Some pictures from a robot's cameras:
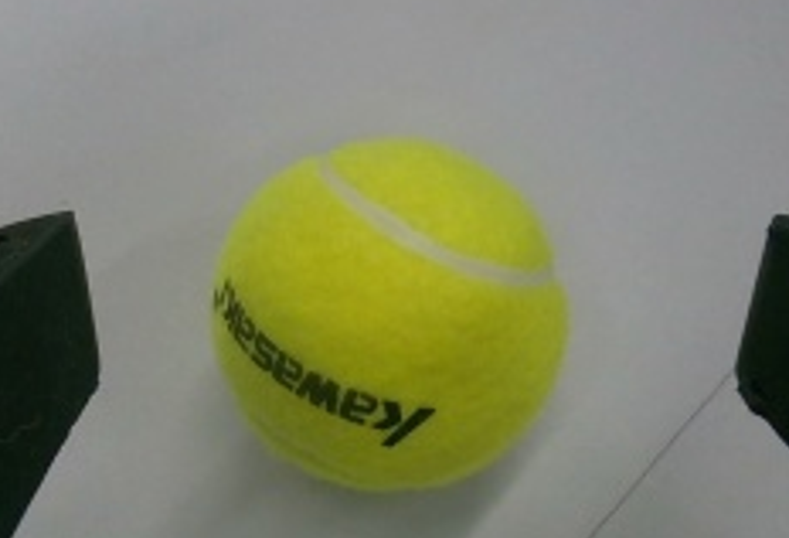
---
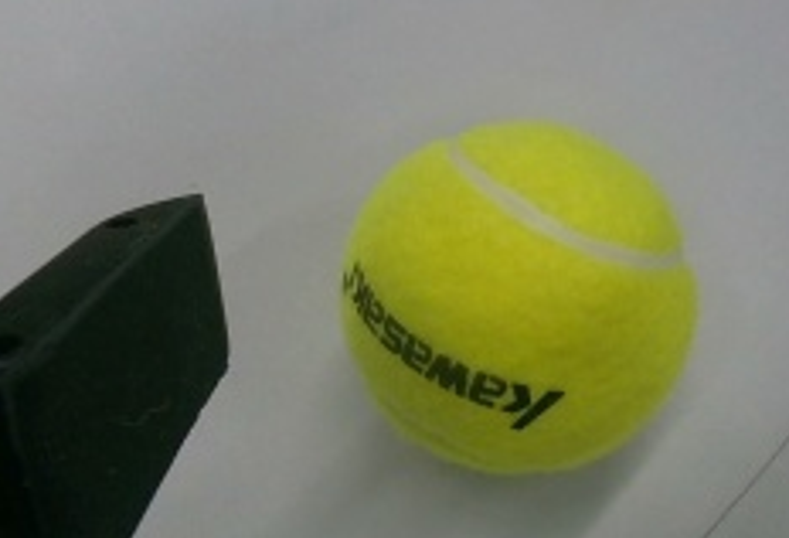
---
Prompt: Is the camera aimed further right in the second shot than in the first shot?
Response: No.

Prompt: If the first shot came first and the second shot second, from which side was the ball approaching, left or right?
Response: Left.

